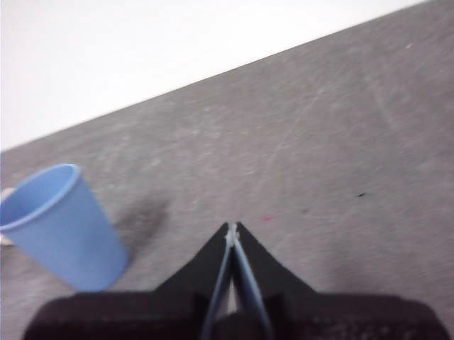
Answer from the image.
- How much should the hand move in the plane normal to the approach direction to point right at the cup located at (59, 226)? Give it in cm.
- It's 13.6 cm to the left and 6.2 cm down.
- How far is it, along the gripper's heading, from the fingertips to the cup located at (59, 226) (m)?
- The cup located at (59, 226) is 0.106 m ahead.
